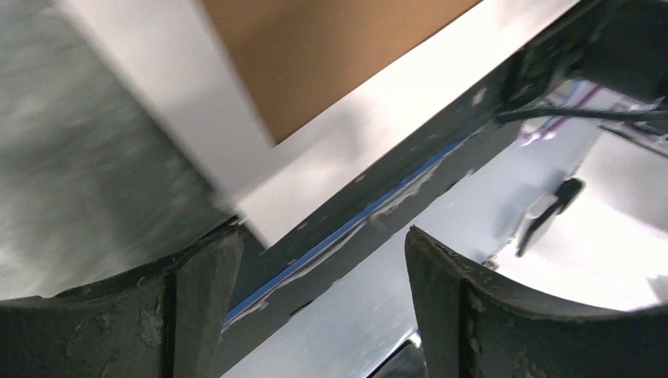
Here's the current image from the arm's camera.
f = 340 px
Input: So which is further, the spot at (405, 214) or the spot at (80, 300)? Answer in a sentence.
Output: Of the pair the spot at (405, 214) and the spot at (80, 300), the one farther out is the spot at (405, 214).
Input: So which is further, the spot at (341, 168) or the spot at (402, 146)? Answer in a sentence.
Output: Of the pair the spot at (341, 168) and the spot at (402, 146), the one farther out is the spot at (402, 146).
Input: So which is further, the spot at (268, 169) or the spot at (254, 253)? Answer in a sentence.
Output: Of the pair the spot at (268, 169) and the spot at (254, 253), the one farther out is the spot at (254, 253).
